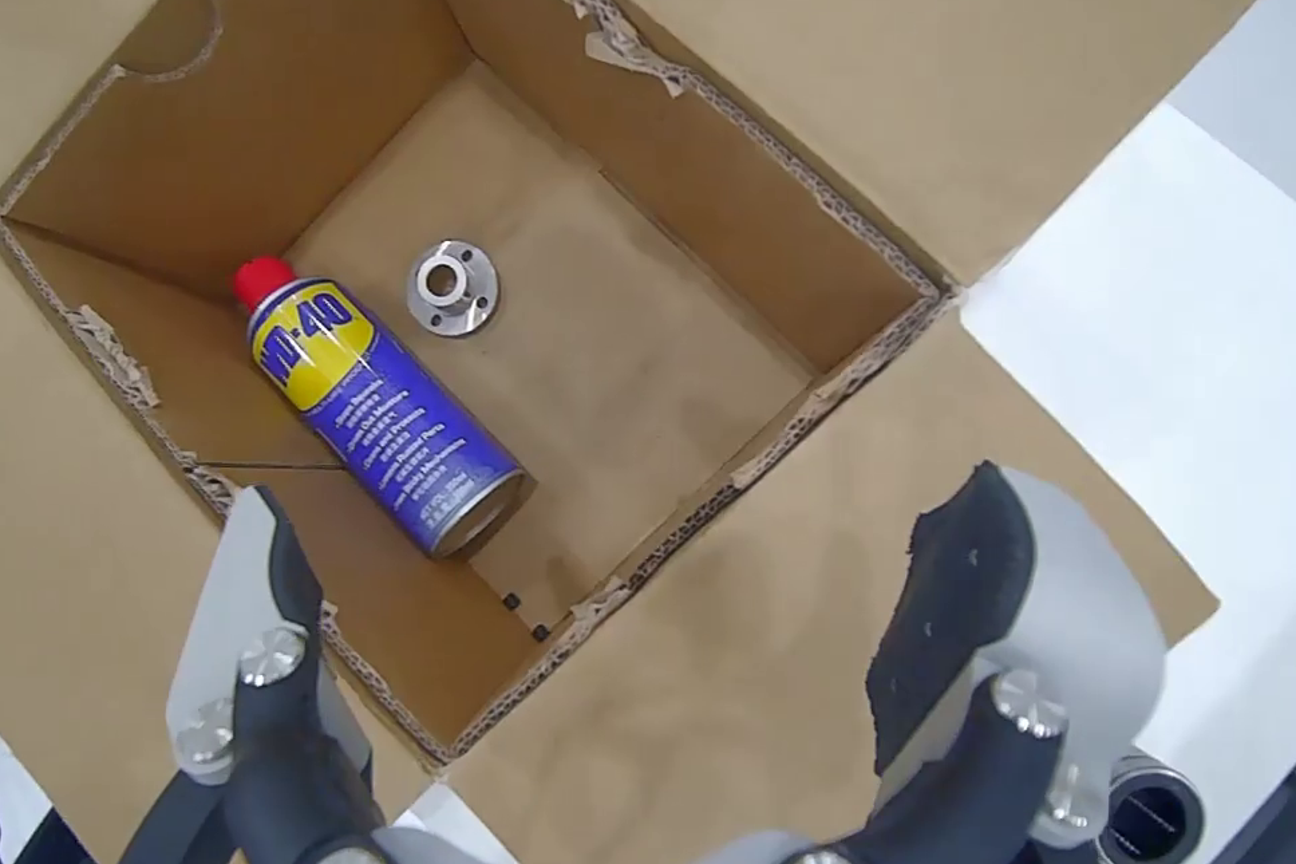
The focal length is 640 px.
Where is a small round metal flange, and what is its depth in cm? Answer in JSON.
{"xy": [454, 291], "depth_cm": 38.1}
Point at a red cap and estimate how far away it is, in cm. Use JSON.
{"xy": [261, 280], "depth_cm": 34.9}
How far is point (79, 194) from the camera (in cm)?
27.6
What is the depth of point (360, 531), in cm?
30.3
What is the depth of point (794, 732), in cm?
20.0
